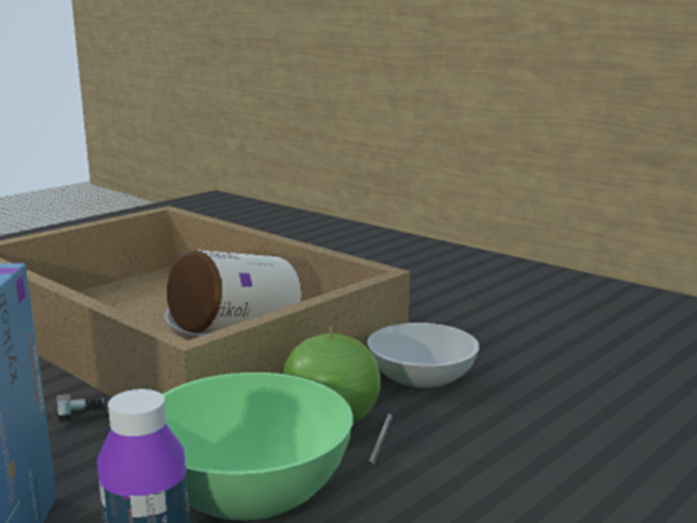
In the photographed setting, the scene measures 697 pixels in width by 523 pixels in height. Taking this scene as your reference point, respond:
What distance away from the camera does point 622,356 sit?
2.592 ft

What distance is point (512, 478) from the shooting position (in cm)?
58.6

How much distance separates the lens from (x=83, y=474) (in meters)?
0.584

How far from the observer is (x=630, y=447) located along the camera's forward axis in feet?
2.066

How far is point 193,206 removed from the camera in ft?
4.442

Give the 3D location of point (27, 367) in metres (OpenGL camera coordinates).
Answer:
(-0.196, -0.065, -0.505)

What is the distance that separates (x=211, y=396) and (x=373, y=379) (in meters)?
0.123

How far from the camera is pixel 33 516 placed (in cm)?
51.0

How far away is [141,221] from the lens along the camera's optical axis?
3.264 feet

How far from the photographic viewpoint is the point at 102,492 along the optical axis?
0.453 m

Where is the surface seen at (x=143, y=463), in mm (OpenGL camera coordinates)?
(-110, -108, -442)

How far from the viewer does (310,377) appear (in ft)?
2.034

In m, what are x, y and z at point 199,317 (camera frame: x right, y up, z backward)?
(-0.131, -0.049, -0.731)

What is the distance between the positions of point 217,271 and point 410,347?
191 mm
